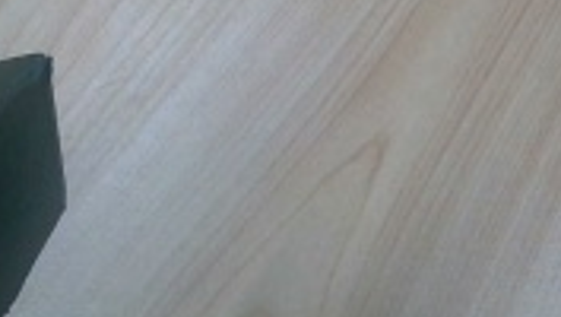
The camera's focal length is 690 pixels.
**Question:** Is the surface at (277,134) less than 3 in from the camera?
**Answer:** No.

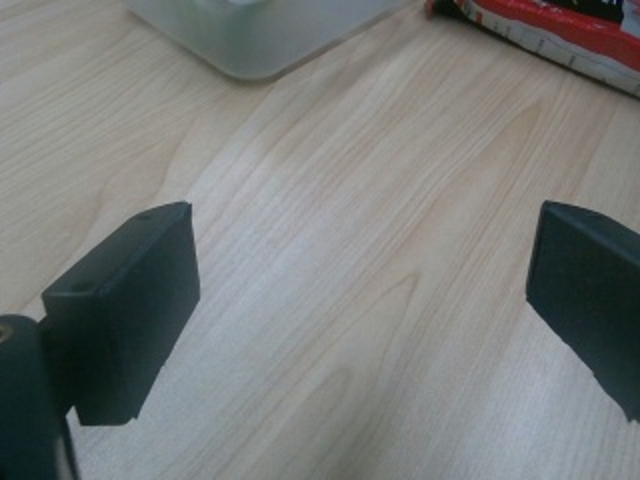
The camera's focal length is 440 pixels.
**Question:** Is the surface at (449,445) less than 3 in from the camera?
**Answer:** No.

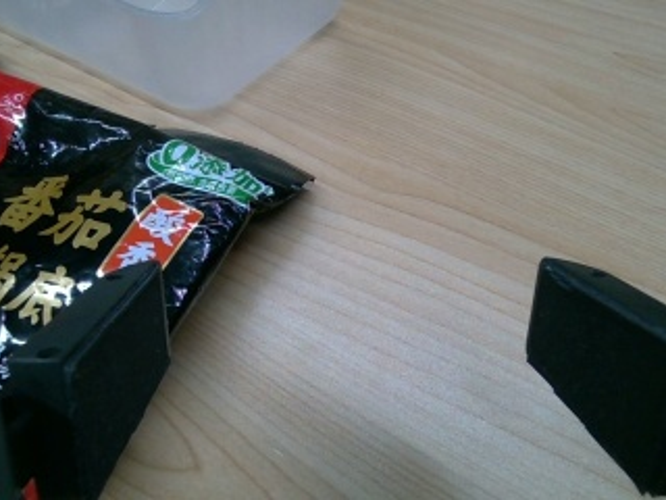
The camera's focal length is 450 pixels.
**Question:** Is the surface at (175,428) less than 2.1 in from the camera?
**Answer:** No.

